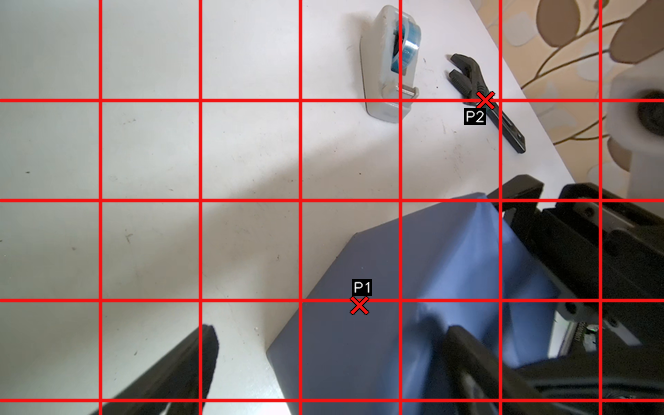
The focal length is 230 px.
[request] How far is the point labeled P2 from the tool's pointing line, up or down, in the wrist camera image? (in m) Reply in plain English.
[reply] 0.064 m up in the wrist view.
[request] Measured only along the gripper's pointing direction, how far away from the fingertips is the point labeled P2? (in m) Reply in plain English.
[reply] Approx. 0.352 m.
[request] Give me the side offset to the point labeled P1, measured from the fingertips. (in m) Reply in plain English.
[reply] Just about 0.017 m right.
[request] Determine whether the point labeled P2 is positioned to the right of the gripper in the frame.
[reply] yes
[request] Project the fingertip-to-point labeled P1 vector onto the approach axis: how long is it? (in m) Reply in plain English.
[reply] 0.031 m.
